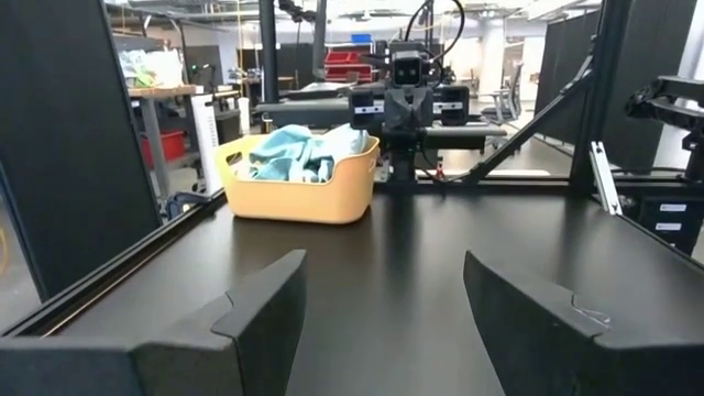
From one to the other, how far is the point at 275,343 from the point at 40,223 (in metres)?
1.749

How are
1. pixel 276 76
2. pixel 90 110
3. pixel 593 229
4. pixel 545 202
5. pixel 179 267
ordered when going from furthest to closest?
pixel 90 110, pixel 276 76, pixel 545 202, pixel 593 229, pixel 179 267

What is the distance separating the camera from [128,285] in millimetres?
440

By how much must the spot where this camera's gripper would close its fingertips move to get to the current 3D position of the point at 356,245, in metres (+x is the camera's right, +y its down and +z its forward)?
(-0.008, 0.046, 0.417)

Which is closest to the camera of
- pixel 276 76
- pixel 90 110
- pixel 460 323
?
pixel 460 323

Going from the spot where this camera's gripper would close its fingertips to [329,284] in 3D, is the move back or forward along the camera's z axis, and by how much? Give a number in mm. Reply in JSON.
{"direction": "forward", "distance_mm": 325}

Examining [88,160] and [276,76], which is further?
[88,160]

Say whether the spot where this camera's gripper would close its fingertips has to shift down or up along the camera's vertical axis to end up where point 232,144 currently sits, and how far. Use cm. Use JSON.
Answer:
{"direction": "up", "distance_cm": 12.9}

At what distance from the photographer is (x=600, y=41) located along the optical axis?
2.096ft

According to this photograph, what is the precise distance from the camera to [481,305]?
9.5cm

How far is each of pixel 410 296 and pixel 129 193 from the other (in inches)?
65.71

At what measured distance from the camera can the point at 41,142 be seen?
132.5 cm

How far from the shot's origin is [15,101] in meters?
1.253

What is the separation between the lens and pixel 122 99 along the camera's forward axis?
1.579 metres

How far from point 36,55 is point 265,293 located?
1758 millimetres

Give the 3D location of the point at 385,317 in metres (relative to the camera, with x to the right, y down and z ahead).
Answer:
(0.032, 0.122, 0.375)

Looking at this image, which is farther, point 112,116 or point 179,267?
point 112,116

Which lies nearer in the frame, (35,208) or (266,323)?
(266,323)

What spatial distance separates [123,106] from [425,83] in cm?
154.8

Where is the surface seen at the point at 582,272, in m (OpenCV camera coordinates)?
(0.287, 0.089, 0.447)

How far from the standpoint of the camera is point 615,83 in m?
0.654

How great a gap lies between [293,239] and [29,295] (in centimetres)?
218.8

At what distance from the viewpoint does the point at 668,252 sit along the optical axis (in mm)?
487

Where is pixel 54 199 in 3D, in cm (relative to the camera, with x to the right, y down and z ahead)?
(-118.4, -0.8, 138.6)

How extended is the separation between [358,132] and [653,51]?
3544 mm

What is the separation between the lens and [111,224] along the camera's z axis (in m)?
1.591

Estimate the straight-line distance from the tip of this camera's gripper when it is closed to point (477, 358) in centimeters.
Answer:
26.3
